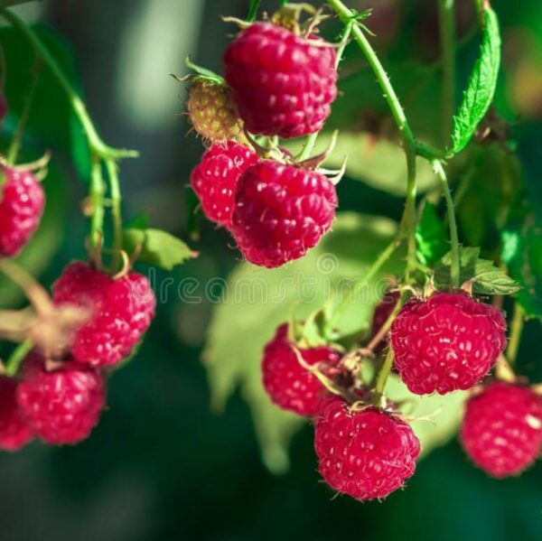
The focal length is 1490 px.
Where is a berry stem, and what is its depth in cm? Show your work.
Position in the image: (451, 220)
Opposite edges: (439, 160), (458, 287)
Apparent size = sqrt((458 - 439)**2 + (287 - 160)**2) = 128 px
Actual size ~ 2.0 cm
Depth = focal length * actual size / apparent size = 1490 * 2.0 / 128 = 23.3 cm
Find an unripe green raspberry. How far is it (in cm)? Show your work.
Position in the image: (212, 111)
Opposite edges: (194, 79), (228, 139)
Apparent size = sqrt((228 - 194)**2 + (139 - 79)**2) = 69 px
Actual size ~ 1.1 cm
Depth = focal length * actual size / apparent size = 1490 * 1.1 / 69 = 23.8 cm
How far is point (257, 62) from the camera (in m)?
0.212
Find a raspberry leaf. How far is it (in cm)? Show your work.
Position in the image: (479, 84)
Opposite edges: (459, 151), (493, 12)
Apparent size = sqrt((493 - 459)**2 + (151 - 12)**2) = 143 px
Actual size ~ 2.3 cm
Depth = focal length * actual size / apparent size = 1490 * 2.3 / 143 = 24.0 cm
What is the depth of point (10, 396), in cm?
29.7
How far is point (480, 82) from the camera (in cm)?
24.3
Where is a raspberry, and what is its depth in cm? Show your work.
Position in the image: (446, 342)
Opposite edges: (395, 359), (505, 323)
Apparent size = sqrt((505 - 395)**2 + (359 - 323)**2) = 116 px
Actual size ~ 1.9 cm
Depth = focal length * actual size / apparent size = 1490 * 1.9 / 116 = 24.4 cm
